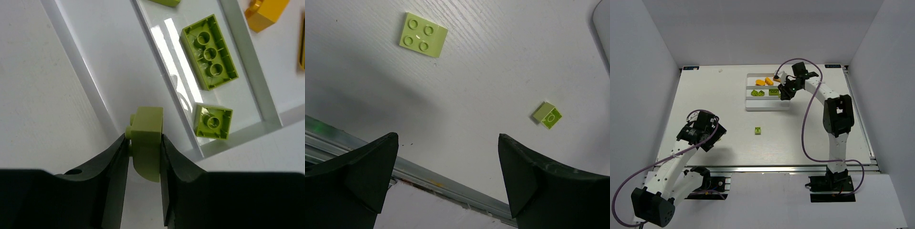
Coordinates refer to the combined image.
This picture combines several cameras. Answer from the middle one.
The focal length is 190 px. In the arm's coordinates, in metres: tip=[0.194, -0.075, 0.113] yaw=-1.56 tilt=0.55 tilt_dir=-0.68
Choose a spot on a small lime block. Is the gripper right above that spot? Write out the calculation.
Small lime block: at (547, 116)
Going straight down, the gripper lands at: (420, 95)
Gap right in the image: about 0.195 m
Gap up in the image: about -0.052 m
Image right, in the arm's axes = (cos(yaw), sin(yaw)) = (cos(-1.56), sin(-1.56)) = (0.011, -1.000)
Image up, in the arm's axes = (-sin(yaw), cos(yaw)) = (1.000, 0.011)
Move = gap right * image right + gap up * image up = 0.195 * (0.011, -1.000) + (-0.052) * (1.000, 0.011) = (-0.050, -0.196) m
New position = tip + move = (0.194, -0.075) + (-0.050, -0.196) = (0.144, -0.271) m
Length of the move = sqrt((-0.050)^2 + (-0.196)^2) = 0.202 m
Lined up (within 0.02 m)? 0.202 >= 0.02, so no
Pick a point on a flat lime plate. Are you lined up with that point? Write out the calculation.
Flat lime plate: at (423, 34)
Going straight down, the gripper lands at: (420, 95)
Gap right in the image: about 0.004 m
Gap up in the image: about 0.071 m
Image right, in the arm's axes = (cos(yaw), sin(yaw)) = (cos(-1.56), sin(-1.56)) = (0.011, -1.000)
Image up, in the arm's axes = (-sin(yaw), cos(yaw)) = (1.000, 0.011)
Move = gap right * image right + gap up * image up = 0.004 * (0.011, -1.000) + 0.071 * (1.000, 0.011) = (0.071, -0.003) m
New position = tip + move = (0.194, -0.075) + (0.071, -0.003) = (0.265, -0.078) m
Length of the move = sqrt(0.071^2 + (-0.003)^2) = 0.071 m
Lined up (within 0.02 m)? 0.071 >= 0.02, so no
